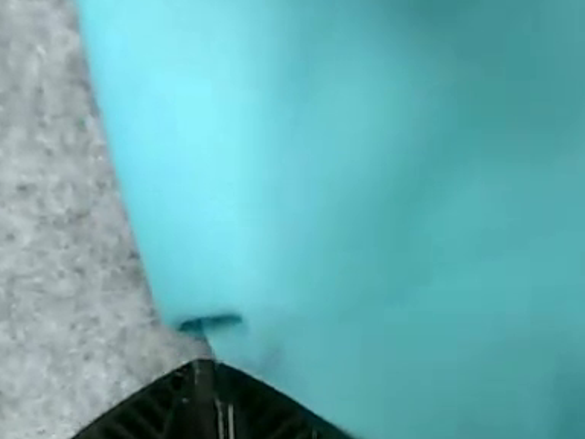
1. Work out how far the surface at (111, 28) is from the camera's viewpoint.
About 121 mm from the camera.
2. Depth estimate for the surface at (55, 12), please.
123 mm from the camera.
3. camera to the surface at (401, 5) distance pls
I'd say 129 mm.
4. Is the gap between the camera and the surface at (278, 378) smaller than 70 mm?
no
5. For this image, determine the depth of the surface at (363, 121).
About 128 mm from the camera.
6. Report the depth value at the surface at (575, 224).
Its depth is about 133 mm.
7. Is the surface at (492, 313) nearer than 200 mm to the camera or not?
yes
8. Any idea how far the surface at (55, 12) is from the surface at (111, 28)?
approx 11 mm
